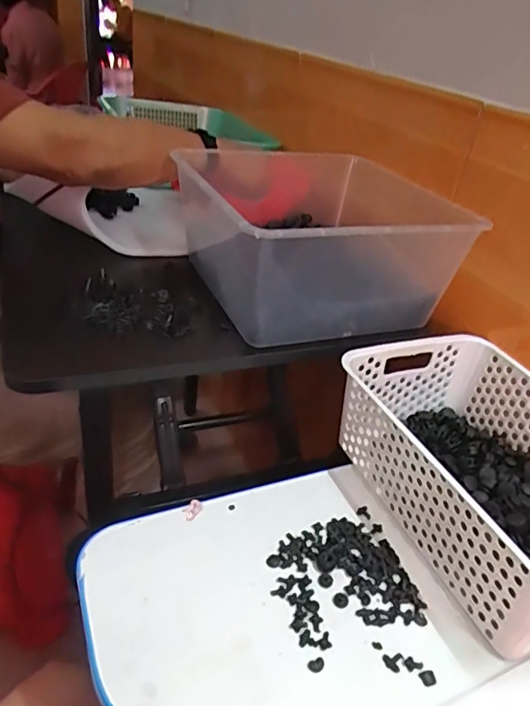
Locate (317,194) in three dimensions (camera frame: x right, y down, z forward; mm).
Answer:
(84, -252, 839)

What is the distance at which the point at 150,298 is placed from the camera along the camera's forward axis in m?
0.637

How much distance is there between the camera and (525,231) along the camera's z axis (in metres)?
0.593

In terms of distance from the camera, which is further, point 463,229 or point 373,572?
point 463,229

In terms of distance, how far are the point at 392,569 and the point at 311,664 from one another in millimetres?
118

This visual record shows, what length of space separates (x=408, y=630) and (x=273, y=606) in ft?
0.368

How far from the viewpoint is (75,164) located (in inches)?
24.81

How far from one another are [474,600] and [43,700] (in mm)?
429

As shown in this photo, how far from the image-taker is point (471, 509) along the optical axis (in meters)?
0.419

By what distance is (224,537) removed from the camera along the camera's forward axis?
0.489m

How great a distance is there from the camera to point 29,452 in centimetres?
78.8

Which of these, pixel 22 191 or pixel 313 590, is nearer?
pixel 313 590

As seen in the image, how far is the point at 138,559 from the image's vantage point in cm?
46.4

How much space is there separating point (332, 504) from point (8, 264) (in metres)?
0.584

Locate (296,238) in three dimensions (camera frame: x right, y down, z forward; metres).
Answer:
(0.030, -0.106, 0.491)

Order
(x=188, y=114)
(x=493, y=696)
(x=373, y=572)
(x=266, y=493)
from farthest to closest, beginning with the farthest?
1. (x=188, y=114)
2. (x=266, y=493)
3. (x=373, y=572)
4. (x=493, y=696)

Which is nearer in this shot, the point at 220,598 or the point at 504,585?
the point at 504,585

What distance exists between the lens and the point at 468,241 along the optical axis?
1.914 ft

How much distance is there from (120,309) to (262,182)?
361 millimetres

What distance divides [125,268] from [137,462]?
0.328 meters

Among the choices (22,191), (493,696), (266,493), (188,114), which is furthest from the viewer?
(188,114)

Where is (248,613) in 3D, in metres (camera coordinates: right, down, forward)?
(-0.014, 0.214, 0.433)

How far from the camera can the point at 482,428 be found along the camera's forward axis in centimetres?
64.1
